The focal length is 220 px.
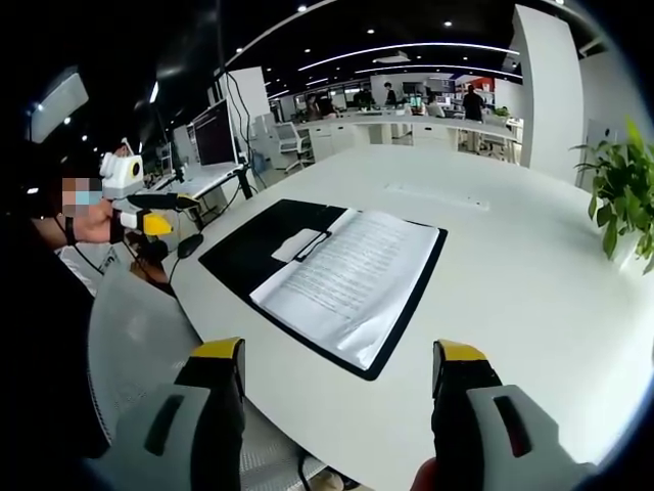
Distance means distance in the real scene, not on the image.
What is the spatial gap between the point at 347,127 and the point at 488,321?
273.7 cm

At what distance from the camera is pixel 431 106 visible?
3107mm

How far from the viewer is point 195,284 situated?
382mm

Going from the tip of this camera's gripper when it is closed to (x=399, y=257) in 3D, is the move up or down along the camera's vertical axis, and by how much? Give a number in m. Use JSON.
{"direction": "up", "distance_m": 0.051}

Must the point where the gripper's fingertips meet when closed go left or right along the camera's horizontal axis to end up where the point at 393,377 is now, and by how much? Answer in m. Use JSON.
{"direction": "right", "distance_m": 0.059}

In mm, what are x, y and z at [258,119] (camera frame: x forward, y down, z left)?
(3204, -2380, 1411)

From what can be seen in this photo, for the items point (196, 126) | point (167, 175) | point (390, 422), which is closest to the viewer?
point (390, 422)

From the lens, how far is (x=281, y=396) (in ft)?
0.65

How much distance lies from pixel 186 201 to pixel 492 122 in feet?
15.24

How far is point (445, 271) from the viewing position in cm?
30.8

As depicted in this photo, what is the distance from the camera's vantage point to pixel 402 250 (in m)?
0.36

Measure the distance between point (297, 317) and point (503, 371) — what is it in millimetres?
274

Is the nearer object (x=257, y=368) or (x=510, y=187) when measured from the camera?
(x=257, y=368)

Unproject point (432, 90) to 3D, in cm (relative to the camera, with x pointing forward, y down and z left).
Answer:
(349.0, -358.9, -217.0)

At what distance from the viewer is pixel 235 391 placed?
0.219 ft

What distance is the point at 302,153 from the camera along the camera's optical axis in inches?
127.12

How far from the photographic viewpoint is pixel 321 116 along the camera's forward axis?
4.19m

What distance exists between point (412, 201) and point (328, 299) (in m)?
0.35

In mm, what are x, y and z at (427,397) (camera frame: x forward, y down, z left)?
(173, 154, -96)

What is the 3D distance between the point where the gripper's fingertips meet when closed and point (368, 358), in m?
0.12

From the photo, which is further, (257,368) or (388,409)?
(257,368)

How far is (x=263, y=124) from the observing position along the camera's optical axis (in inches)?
125.33

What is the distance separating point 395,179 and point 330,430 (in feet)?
2.13

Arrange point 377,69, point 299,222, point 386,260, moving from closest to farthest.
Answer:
point 386,260 → point 299,222 → point 377,69

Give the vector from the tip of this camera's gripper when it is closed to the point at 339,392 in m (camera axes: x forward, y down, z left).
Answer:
(0.072, 0.092, 0.000)

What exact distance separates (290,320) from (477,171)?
789 mm

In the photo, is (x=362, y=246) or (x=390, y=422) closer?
(x=390, y=422)
